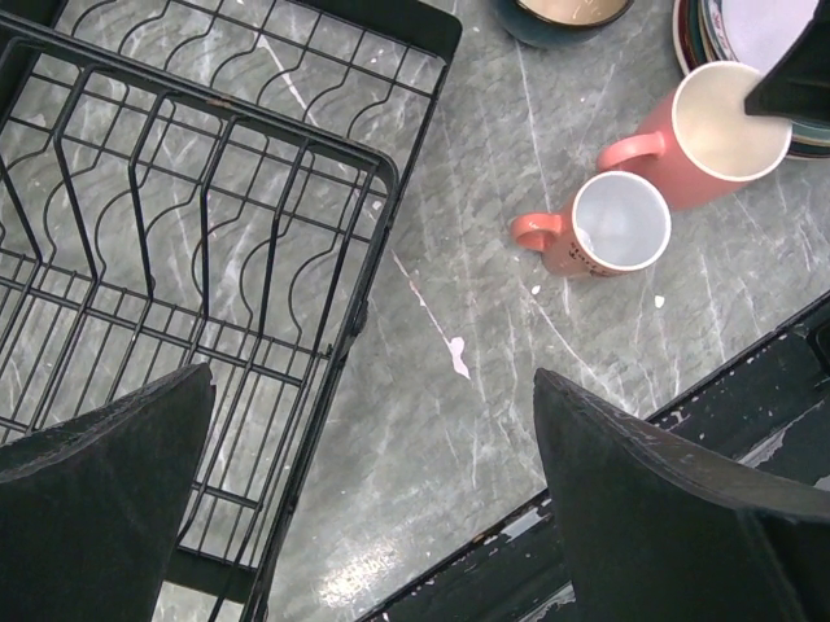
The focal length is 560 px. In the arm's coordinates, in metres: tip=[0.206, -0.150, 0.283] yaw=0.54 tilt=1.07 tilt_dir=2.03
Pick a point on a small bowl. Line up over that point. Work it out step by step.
Small bowl: at (560, 31)
Going straight down, the gripper lands at: (331, 402)
Gap right in the image ≈ 0.158 m
Gap up in the image ≈ 0.274 m
Image right, in the arm's axes = (cos(yaw), sin(yaw)) = (cos(0.54), sin(0.54)) = (0.858, 0.514)
Image up, in the arm's axes = (-sin(yaw), cos(yaw)) = (-0.514, 0.858)
Move = gap right * image right + gap up * image up = 0.158 * (0.858, 0.514) + 0.274 * (-0.514, 0.858) = (-0.005, 0.316) m
Target = tip + move = (0.206, -0.150) + (-0.005, 0.316) = (0.201, 0.166) m
Length of the move = sqrt((-0.005)^2 + 0.316^2) = 0.316 m
Lined up before the move (within 0.02 m)? 0.316 >= 0.02, so no
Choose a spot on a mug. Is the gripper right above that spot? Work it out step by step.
Mug: at (682, 156)
Going straight down, the gripper lands at: (331, 402)
Gap right in the image ≈ 0.214 m
Gap up in the image ≈ 0.157 m
Image right, in the arm's axes = (cos(yaw), sin(yaw)) = (cos(0.54), sin(0.54)) = (0.858, 0.514)
Image up, in the arm's axes = (-sin(yaw), cos(yaw)) = (-0.514, 0.858)
Move = gap right * image right + gap up * image up = 0.214 * (0.858, 0.514) + 0.157 * (-0.514, 0.858) = (0.103, 0.245) m
Target = tip + move = (0.206, -0.150) + (0.103, 0.245) = (0.309, 0.095) m
Length of the move = sqrt(0.103^2 + 0.245^2) = 0.266 m
Lined up (within 0.02 m)? 0.266 >= 0.02, so no
